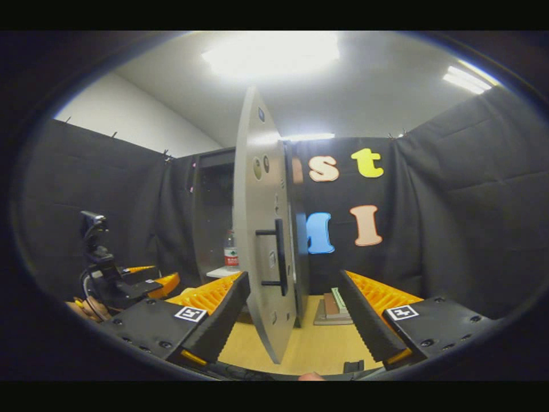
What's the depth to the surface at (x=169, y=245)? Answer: 93.2 centimeters.
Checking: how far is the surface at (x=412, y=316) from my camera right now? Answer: 5.3 centimeters.
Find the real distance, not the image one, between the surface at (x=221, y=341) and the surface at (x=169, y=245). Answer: 105.2 centimeters.
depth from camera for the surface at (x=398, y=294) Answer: 8.4 centimeters.
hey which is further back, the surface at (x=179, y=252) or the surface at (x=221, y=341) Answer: The surface at (x=179, y=252).
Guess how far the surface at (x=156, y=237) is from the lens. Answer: 95.3 centimeters.
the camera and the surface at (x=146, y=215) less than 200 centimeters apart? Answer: Yes.
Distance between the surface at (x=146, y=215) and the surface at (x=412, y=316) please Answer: 129.3 centimeters.
